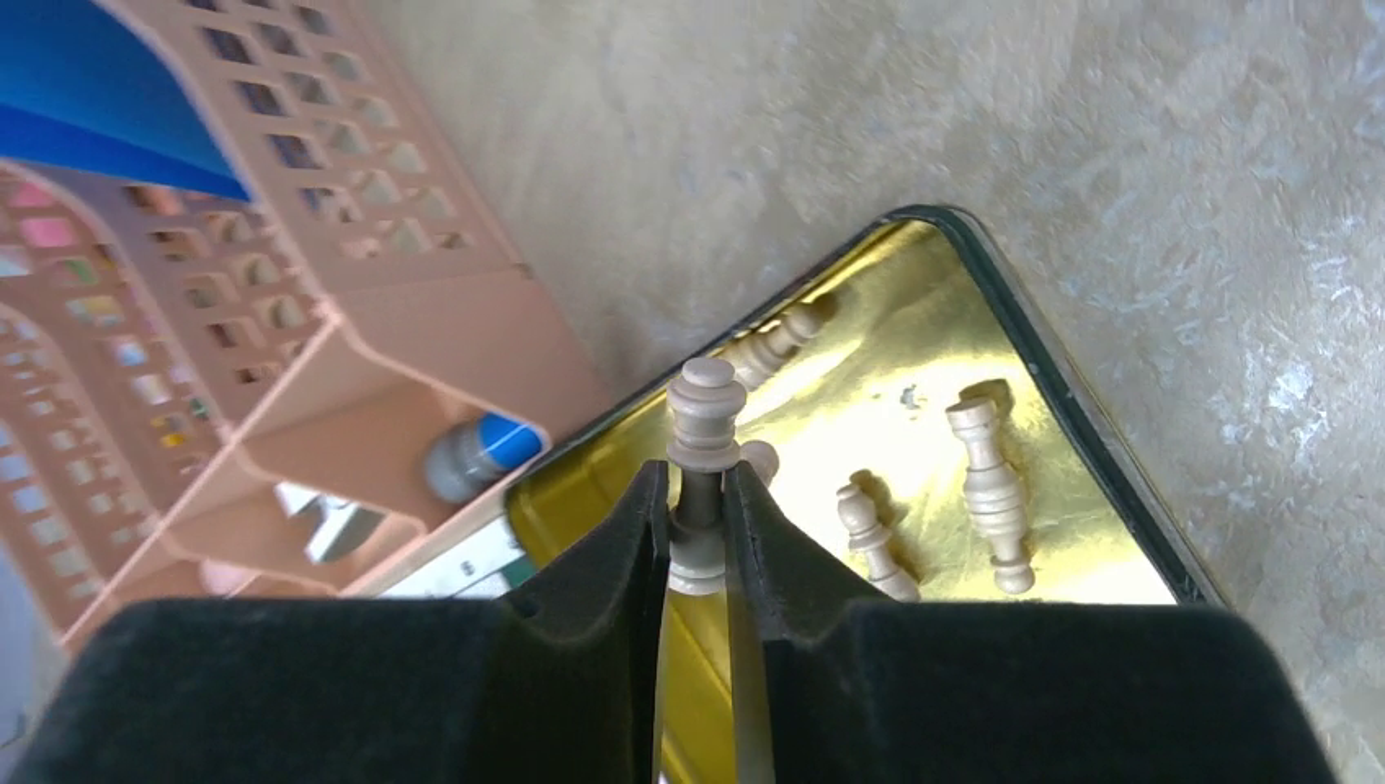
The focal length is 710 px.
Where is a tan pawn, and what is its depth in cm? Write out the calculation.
Location: (993, 490)
Endpoints: (968, 505), (1020, 487)
Size in pixels = sqrt((1020 - 968)^2 + (505 - 487)^2) = 55 px
Actual size: about 1.5 cm
Distance from the camera = focal length * actual size / size in pixels = 710 * 1.5 / 55 = 19.4 cm
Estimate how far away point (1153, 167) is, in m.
0.179
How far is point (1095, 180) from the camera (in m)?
0.186
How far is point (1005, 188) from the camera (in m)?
0.196
